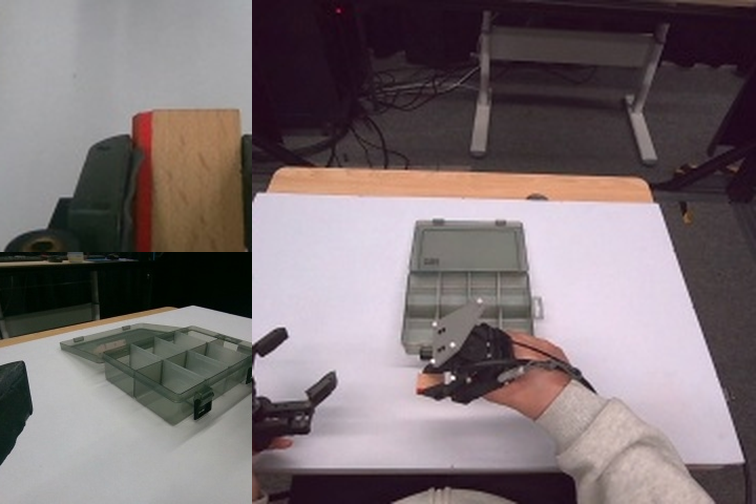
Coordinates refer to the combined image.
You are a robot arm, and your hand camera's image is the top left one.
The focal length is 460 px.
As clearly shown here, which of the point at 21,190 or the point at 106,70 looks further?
the point at 106,70

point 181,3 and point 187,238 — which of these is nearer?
point 187,238

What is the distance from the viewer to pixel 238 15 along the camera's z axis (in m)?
0.22

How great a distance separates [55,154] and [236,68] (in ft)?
0.29

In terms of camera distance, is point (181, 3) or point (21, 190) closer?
point (21, 190)

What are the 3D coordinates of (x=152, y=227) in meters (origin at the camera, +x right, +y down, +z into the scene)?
(0.005, 0.019, 0.084)

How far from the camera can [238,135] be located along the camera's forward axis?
0.286 ft

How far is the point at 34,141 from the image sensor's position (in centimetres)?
19.2

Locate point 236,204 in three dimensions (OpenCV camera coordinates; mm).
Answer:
(21, 15, 83)

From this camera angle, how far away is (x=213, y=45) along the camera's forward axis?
211 millimetres

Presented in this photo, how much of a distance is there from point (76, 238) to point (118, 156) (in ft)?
0.07

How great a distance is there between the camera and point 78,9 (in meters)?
0.22

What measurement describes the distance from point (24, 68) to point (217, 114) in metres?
0.14

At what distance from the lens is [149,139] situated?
0.287ft

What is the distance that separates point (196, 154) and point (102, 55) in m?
0.13

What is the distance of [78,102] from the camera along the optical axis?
200mm

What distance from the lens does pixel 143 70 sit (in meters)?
0.21

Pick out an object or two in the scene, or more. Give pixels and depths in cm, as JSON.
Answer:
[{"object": "wooden block", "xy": [192, 185], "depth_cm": 8.5}]
